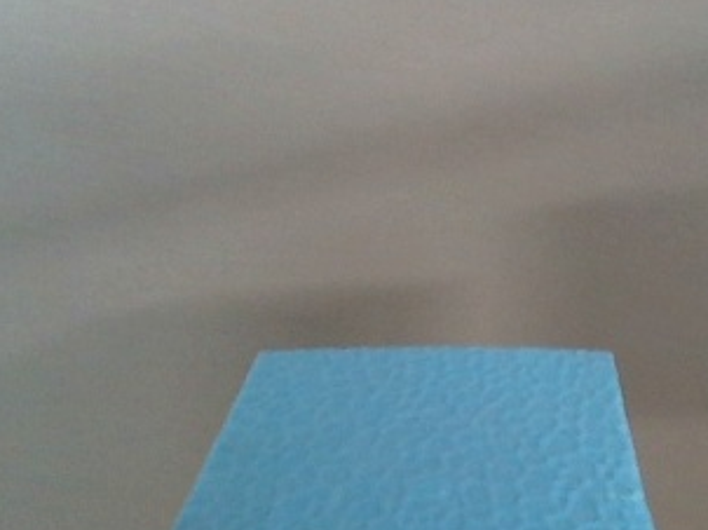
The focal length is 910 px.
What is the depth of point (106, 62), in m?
0.201
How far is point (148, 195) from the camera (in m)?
0.212
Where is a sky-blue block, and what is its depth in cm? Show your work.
Pixel: (402, 510)
Endpoints: (177, 523), (648, 512)
Apparent size = sqrt((648 - 177)**2 + (523 - 512)**2) = 471 px
Real size ~ 6.2 cm
Distance = focal length * real size / apparent size = 910 * 6.2 / 471 = 12.0 cm
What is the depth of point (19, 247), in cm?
21.5
